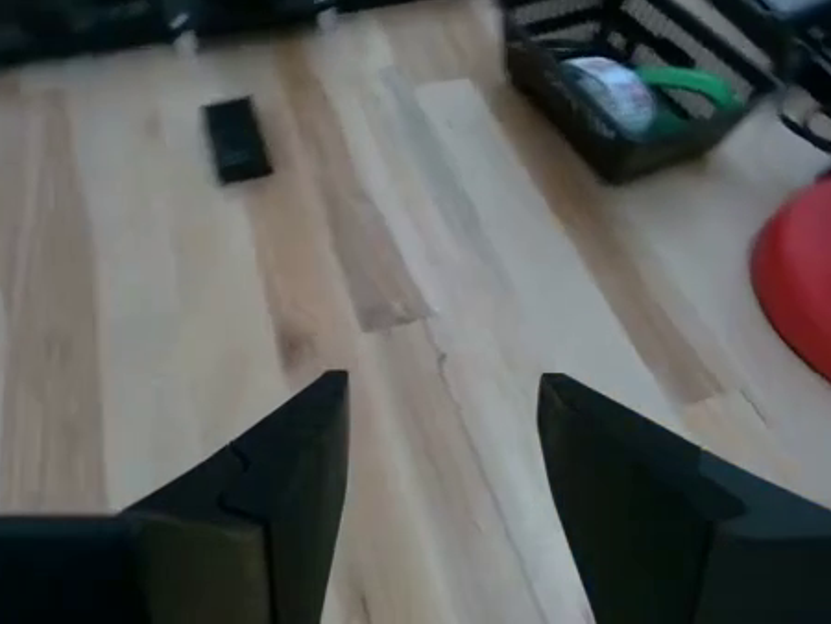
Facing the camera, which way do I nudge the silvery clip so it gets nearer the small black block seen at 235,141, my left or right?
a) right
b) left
a)
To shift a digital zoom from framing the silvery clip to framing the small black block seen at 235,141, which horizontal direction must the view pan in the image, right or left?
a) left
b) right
a)
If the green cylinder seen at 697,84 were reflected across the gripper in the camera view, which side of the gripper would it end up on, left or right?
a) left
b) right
a)
